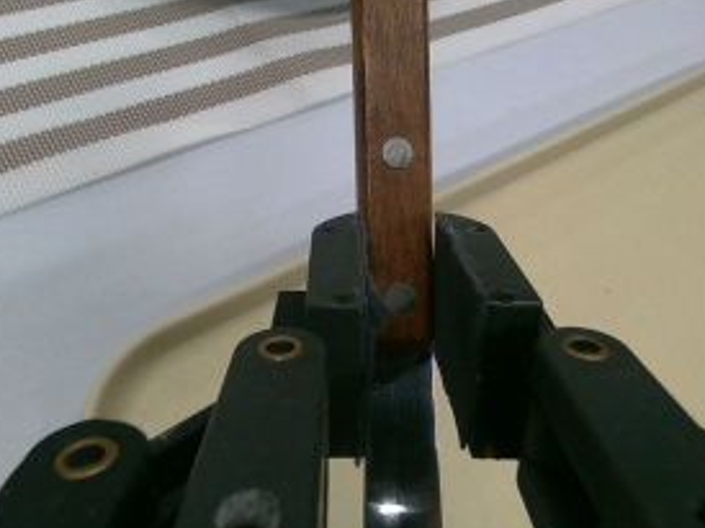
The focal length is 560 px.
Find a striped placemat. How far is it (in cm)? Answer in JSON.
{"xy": [14, 68], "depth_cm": 20.0}
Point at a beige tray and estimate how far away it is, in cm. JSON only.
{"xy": [688, 222], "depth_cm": 24.6}
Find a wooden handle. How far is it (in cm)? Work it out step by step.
Pixel: (389, 11)
Opposite edges: (360, 146), (429, 144)
Size in pixels = sqrt((429 - 360)^2 + (146 - 144)^2) = 69 px
Actual size: about 1.2 cm
Distance from the camera = focal length * actual size / size in pixels = 560 * 1.2 / 69 = 9.7 cm
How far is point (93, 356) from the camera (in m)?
0.17
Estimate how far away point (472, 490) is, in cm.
17.3
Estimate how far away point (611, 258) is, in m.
0.23
